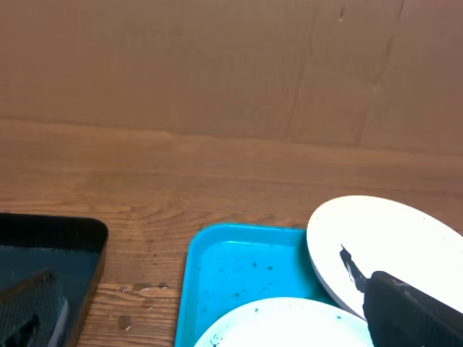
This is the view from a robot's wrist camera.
Q: What's the approach distance from the fingertips to the tray @ (x=249, y=266)? Report lengths in centimeters.
A: ~17.7 cm
Q: Which direction, left or right, aligns the end effector with the white plate @ (x=397, y=241)?
A: Right
Q: How far sideways must you move the gripper to be aligned with the tray @ (x=249, y=266)? Report lengths in centimeters.
A: Right 3.7 cm
Q: How far forward, along the gripper's axis, is the white plate @ (x=397, y=241) from the tips of the jaws? Report lengths in centimeters.
A: ~21.6 cm
